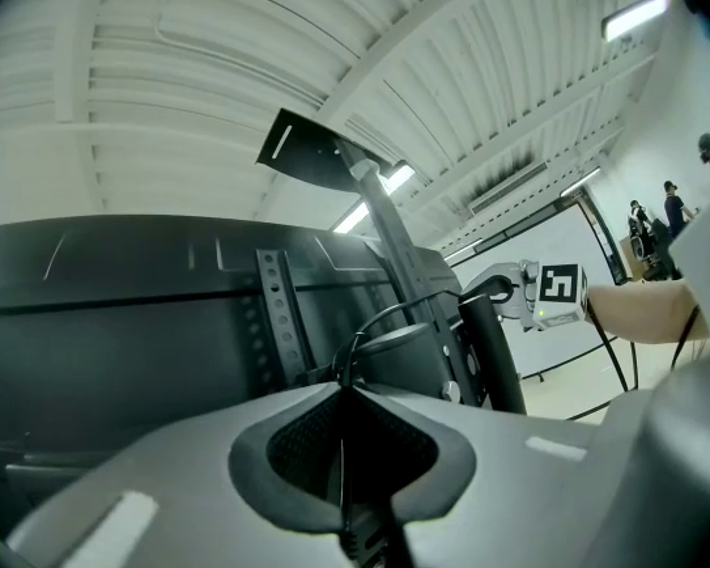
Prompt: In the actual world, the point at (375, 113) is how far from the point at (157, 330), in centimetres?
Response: around 172.4 cm

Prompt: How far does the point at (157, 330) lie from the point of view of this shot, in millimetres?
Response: around 114 mm

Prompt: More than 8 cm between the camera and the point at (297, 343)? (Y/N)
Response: Y

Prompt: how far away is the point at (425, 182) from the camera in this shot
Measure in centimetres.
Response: around 222.3 cm

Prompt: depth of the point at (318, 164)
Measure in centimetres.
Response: around 32.6 cm

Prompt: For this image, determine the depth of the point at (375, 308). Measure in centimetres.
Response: around 29.2 cm

